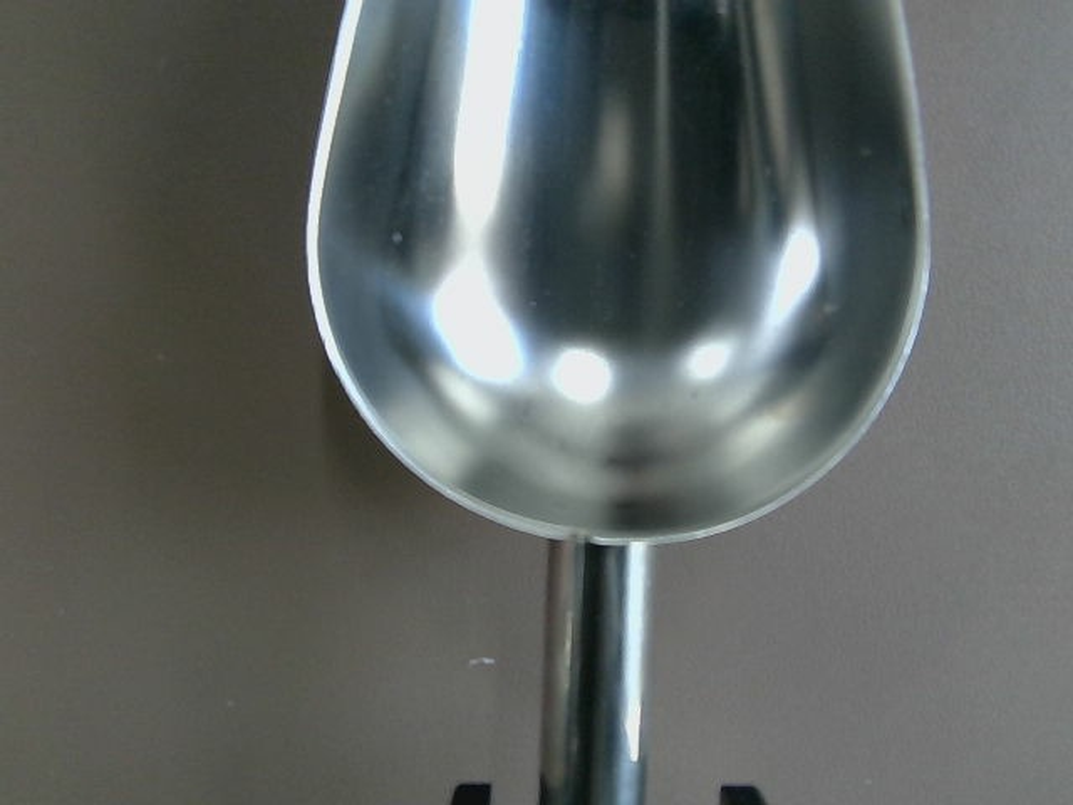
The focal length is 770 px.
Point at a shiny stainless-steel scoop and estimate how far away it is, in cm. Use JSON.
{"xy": [621, 230], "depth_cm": 13.9}
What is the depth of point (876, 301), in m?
0.13
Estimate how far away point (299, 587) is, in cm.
17.6
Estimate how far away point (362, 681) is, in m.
0.18
